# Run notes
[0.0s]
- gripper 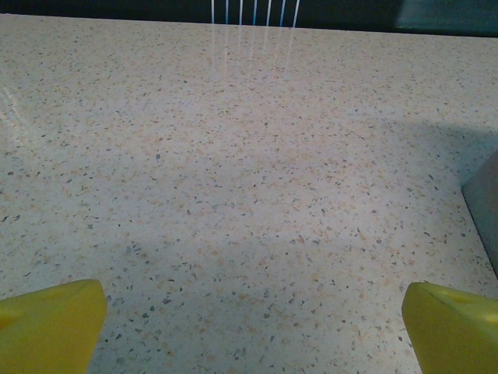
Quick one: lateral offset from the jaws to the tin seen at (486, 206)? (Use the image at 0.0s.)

157 mm to the right, approximately.

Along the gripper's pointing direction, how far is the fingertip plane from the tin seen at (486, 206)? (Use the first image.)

It's 109 mm.

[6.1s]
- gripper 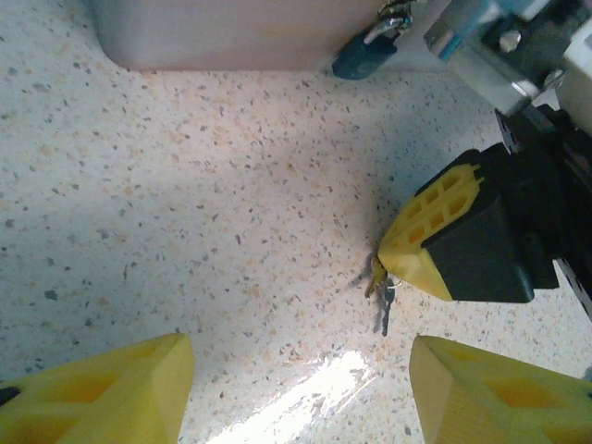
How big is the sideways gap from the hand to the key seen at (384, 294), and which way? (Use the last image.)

45 mm to the right, more or less.

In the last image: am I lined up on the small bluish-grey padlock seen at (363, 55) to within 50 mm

No.

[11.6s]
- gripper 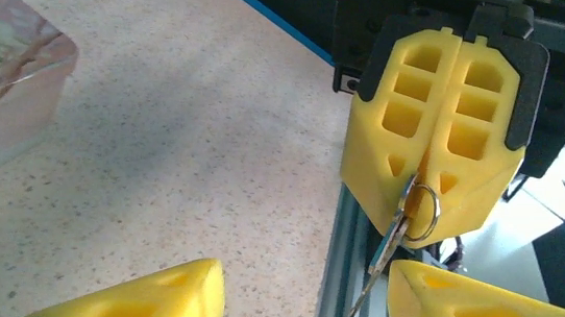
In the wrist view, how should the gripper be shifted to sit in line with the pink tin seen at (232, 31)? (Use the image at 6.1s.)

Move 29 mm to the left and 75 mm up to align with the pink tin seen at (232, 31).

